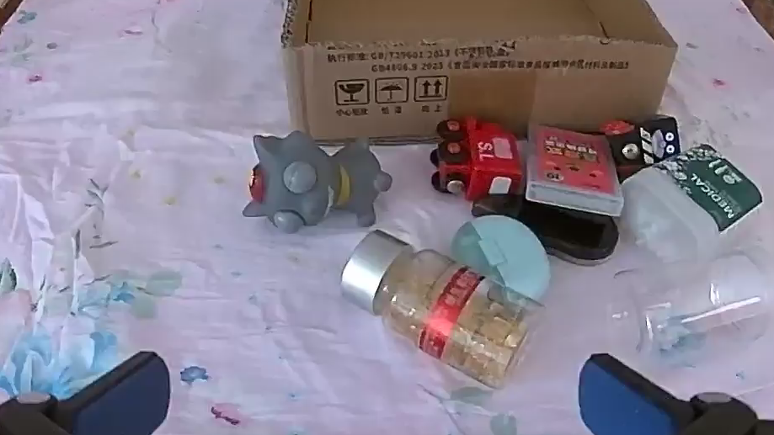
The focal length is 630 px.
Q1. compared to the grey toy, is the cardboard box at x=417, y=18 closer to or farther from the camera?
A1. Farther

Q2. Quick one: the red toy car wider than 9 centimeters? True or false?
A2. False

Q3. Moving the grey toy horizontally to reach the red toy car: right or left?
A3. Right

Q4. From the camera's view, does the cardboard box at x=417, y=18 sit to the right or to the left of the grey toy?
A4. Right

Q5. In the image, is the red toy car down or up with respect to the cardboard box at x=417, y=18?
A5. Down

